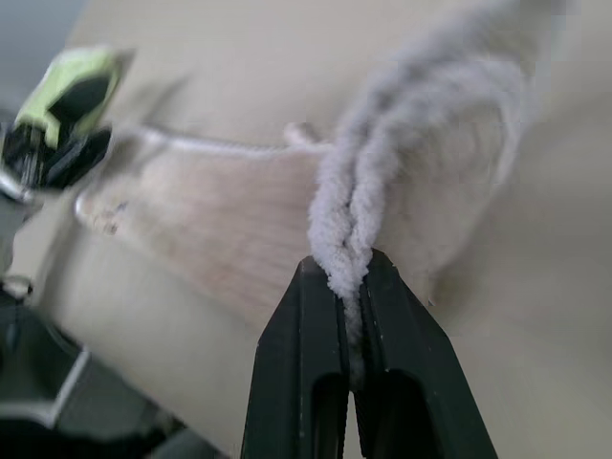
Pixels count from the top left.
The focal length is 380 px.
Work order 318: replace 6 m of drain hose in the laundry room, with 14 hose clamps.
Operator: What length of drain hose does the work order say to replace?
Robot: 6 m
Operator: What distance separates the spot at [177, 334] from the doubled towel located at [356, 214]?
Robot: 21.4 cm.
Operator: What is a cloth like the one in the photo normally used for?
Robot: It is normally used for wiping or drying things.
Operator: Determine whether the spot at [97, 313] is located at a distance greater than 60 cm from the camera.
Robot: Nope.
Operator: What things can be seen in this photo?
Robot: A pale cloth, black gripper fingers, a tabletop, and a blurry green and black device
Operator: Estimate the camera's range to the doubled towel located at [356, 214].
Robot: 7.9 cm.
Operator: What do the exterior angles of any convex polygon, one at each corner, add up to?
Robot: They add up to 360 degrees.
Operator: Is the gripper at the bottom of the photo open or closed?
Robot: It is closed on the edge of the cloth.
